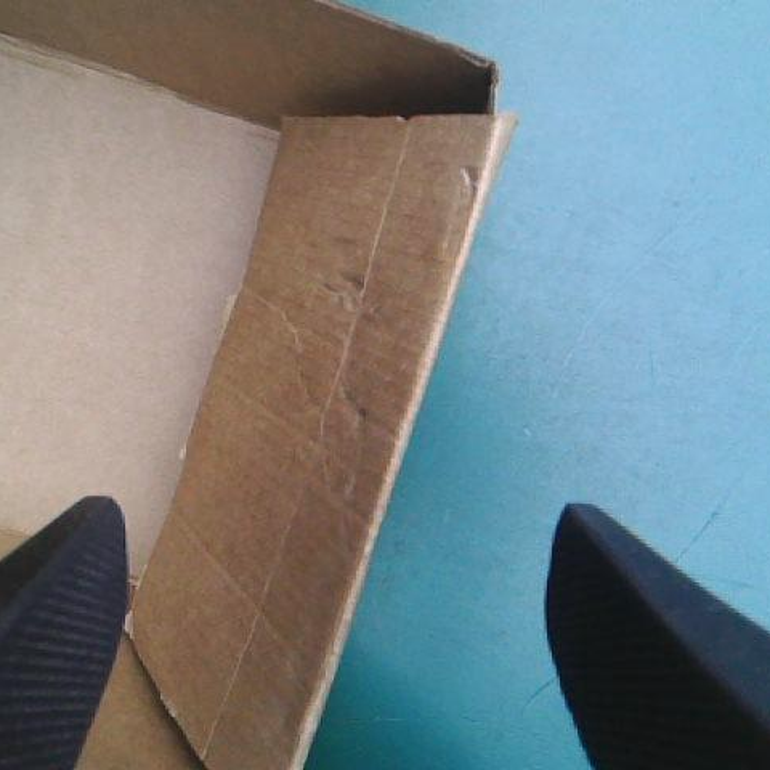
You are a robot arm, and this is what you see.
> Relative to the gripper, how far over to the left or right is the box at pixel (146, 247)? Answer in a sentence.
The lateral offset of the box at pixel (146, 247) from the gripper fingertips is 2.6 in left.
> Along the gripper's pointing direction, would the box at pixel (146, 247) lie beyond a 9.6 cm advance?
Yes.
